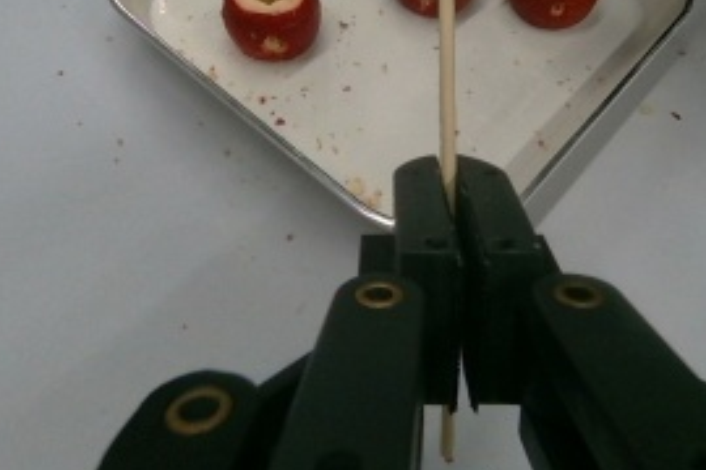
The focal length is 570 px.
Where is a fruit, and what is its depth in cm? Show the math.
Location: (273, 3)
Edge pixels: (223, 14), (320, 14)
Span in pixels = 320 - 223 = 97 px
Actual span ≈ 2.8 cm
Depth = focal length · actual span / span in pixels = 570 · 2.8 / 97 = 16.5 cm
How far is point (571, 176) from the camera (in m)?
0.165
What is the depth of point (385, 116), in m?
0.169
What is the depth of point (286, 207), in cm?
15.4
